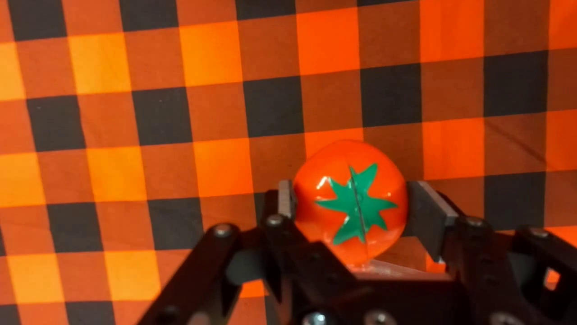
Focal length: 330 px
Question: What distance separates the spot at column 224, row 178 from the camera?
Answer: 24 cm

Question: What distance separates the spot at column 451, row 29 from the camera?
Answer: 22 cm

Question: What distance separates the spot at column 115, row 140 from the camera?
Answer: 25 cm

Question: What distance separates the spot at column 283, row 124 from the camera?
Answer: 24 cm

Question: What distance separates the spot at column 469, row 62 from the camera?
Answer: 22 cm

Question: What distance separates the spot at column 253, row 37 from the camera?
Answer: 23 cm

